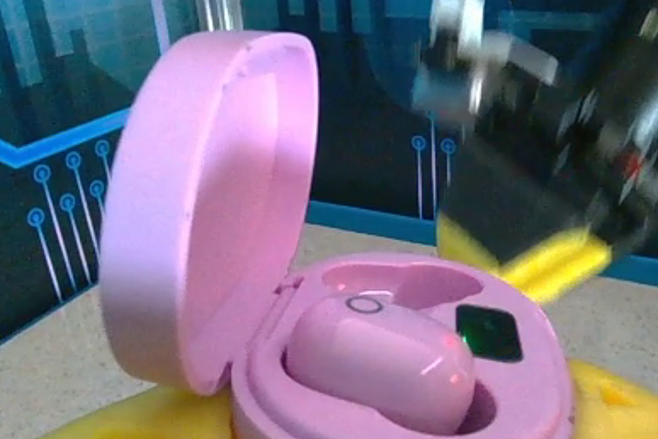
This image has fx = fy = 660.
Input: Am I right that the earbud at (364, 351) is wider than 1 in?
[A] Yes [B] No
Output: B
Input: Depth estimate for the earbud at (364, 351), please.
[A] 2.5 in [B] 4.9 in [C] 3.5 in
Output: A
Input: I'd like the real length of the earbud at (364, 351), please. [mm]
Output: 19 mm
